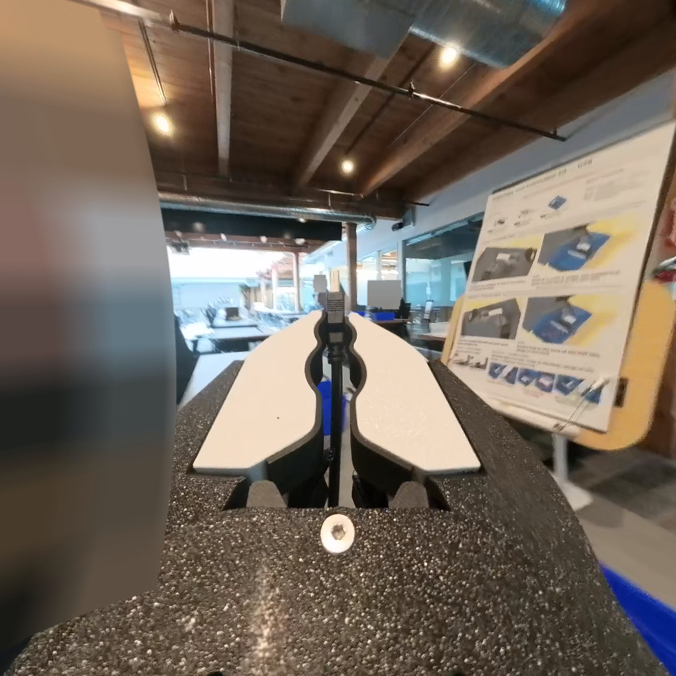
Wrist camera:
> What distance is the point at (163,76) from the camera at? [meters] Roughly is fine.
Approx. 3.0 m
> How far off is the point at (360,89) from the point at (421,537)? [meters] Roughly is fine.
Approx. 3.6 m
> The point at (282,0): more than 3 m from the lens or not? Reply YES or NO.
NO
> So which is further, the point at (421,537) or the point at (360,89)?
The point at (360,89)
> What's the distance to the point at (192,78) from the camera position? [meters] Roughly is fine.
Approx. 3.0 m
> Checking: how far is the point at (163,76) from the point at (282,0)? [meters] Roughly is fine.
Approx. 2.3 m
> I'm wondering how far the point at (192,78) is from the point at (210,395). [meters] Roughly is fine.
Approx. 4.3 m
